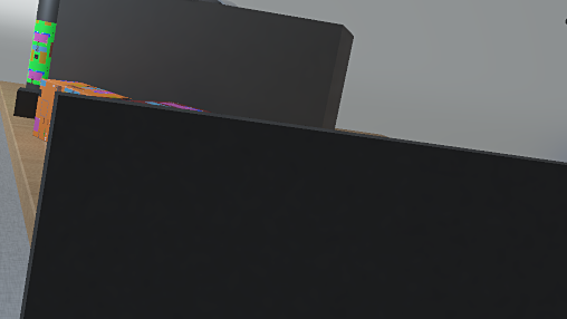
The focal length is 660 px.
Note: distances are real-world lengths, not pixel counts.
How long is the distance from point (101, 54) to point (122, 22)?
5.4cm

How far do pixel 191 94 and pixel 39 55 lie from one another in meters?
0.364

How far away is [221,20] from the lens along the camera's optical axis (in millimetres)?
866

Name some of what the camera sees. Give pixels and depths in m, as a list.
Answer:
- cube (26, 103): 0.973 m

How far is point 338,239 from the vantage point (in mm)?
554

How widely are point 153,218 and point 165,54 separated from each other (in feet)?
1.482

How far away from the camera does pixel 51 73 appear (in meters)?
0.913

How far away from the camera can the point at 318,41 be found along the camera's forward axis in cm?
85.1

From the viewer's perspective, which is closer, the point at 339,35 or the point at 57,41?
the point at 339,35

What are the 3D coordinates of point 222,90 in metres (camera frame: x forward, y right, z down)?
(0.879, -0.081, -0.092)

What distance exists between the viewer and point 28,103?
974 mm

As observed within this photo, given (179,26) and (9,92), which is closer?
(179,26)

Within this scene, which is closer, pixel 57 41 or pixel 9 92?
pixel 57 41

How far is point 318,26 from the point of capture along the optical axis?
849mm

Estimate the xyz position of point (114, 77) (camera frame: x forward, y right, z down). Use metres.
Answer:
(0.899, -0.237, -0.115)

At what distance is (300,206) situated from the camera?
531 mm

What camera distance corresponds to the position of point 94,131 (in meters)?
0.444
